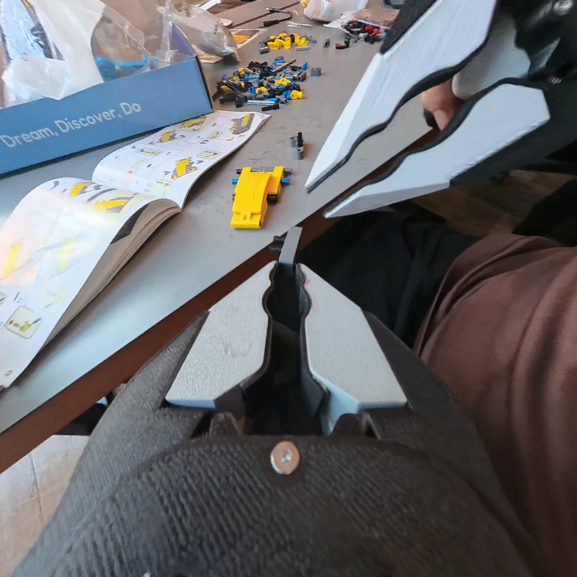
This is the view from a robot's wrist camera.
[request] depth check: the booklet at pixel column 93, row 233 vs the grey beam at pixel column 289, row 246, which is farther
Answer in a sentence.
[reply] The booklet is further.
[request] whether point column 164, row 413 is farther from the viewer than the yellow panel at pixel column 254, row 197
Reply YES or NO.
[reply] NO
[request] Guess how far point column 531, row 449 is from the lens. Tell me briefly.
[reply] Approximately 10.5 centimetres.
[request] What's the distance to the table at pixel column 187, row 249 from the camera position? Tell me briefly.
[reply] About 19.7 centimetres from the camera.
